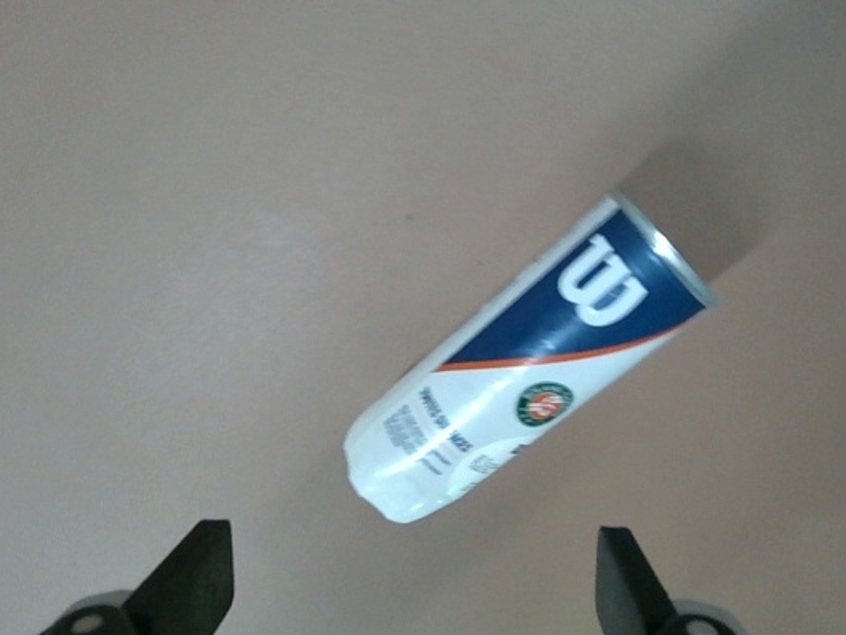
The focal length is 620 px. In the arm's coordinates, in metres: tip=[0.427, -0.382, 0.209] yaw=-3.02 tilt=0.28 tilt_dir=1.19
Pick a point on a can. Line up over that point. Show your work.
Can: at (531, 362)
Where the gripper would land: (475, 350)
Error right in the picture ≈ 0.027 m
Error up in the picture ≈ -0.001 m
Picture right, in the arm's axes = (cos(yaw), sin(yaw)) = (cos(-3.02), sin(-3.02)) = (-0.993, -0.121)
Picture up, in the arm's axes = (-sin(yaw), cos(yaw)) = (0.121, -0.993)
Move = error right × picture right + error up × picture up = 0.027 × (-0.993, -0.121) + (-0.001) × (0.121, -0.993) = (-0.027, -0.002) m
Target = tip + move = (0.427, -0.382) + (-0.027, -0.002) = (0.400, -0.384) m
Length of the move = √((-0.027)² + (-0.002)²) = 0.027 m
Lined up before the move (within 0.02 m)? 0.027 ≥ 0.02, so no
